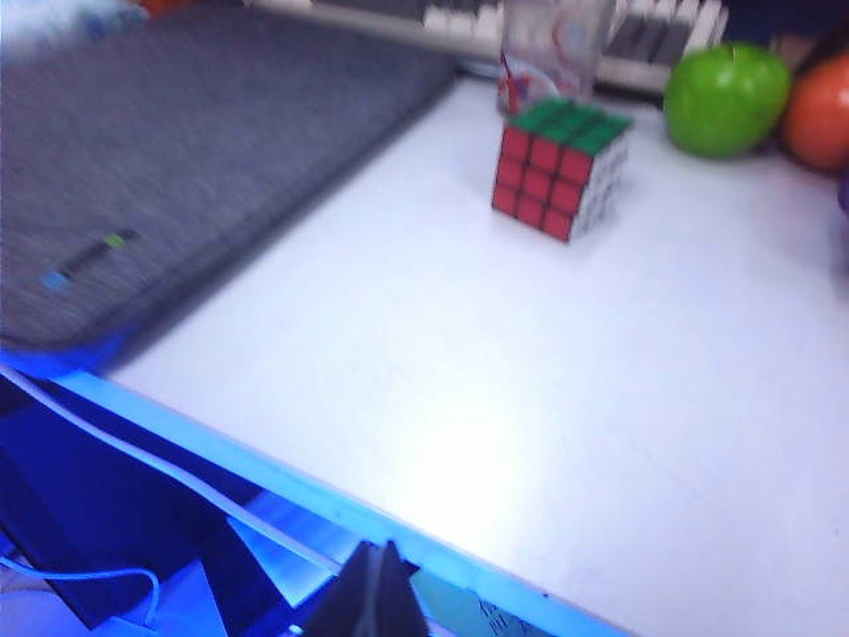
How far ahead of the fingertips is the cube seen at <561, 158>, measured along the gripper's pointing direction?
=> 0.260 meters
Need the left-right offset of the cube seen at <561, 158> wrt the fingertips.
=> Right: 0.073 meters
